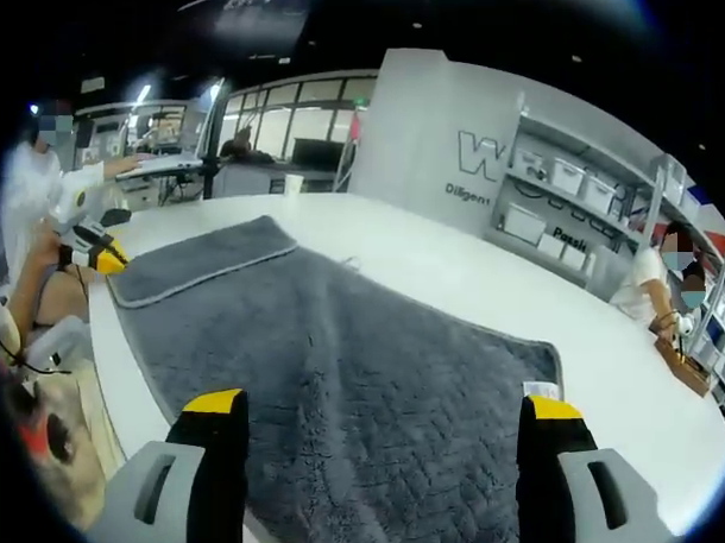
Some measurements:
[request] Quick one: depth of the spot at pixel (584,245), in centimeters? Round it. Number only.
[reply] 187
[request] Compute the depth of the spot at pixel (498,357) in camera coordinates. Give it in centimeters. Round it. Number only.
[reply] 26
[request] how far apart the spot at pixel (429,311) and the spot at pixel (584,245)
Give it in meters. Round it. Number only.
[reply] 2.73
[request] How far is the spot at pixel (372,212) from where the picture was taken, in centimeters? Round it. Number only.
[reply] 92
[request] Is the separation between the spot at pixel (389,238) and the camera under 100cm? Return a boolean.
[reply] True
